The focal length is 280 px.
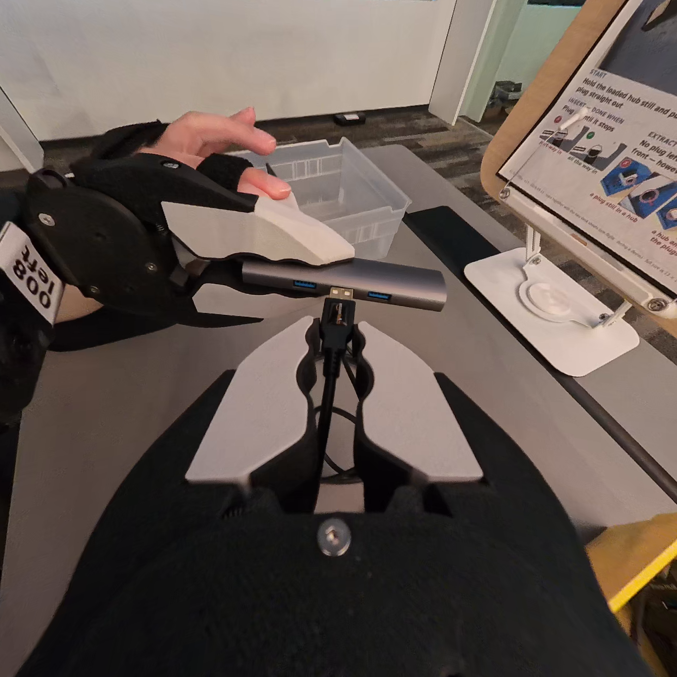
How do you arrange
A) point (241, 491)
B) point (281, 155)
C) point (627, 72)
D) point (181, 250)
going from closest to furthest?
point (241, 491) → point (181, 250) → point (627, 72) → point (281, 155)

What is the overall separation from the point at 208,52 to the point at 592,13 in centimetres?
264.9

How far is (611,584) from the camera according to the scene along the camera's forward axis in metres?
0.18

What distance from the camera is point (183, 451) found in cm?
6.9

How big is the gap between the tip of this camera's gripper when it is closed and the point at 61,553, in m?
0.31

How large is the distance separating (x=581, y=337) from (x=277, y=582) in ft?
1.65

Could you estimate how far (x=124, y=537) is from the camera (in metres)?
0.05

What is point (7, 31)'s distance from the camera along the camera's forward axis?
1574 mm

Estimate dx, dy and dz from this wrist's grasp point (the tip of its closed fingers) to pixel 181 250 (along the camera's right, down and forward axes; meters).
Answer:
(-0.089, -0.044, 0.018)

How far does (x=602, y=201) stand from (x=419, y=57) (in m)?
3.37

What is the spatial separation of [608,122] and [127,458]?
0.57 m

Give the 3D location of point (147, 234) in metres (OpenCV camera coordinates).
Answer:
(-0.090, -0.049, 0.135)

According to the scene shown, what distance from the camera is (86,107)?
1.92 m

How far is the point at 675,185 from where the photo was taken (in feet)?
0.81

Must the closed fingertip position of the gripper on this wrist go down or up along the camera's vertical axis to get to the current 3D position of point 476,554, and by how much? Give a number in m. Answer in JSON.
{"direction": "down", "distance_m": 0.043}

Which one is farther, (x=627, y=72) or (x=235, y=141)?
(x=627, y=72)

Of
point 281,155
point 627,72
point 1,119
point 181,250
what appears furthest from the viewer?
point 1,119

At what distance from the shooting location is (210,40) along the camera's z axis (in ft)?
6.37

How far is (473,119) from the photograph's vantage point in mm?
2923

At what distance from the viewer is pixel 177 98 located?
6.827ft

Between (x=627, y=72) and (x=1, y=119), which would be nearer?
(x=627, y=72)

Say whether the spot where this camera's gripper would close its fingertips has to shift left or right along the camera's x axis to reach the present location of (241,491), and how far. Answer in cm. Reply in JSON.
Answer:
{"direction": "left", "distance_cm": 2.0}

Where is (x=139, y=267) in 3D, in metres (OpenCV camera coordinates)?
(-0.103, -0.037, 0.147)

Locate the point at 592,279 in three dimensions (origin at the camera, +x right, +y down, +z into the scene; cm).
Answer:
(143.1, -33.5, 160.0)

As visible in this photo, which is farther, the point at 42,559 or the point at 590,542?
the point at 590,542

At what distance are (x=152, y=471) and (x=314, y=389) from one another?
10.72 inches

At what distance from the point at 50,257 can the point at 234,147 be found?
255.9 cm
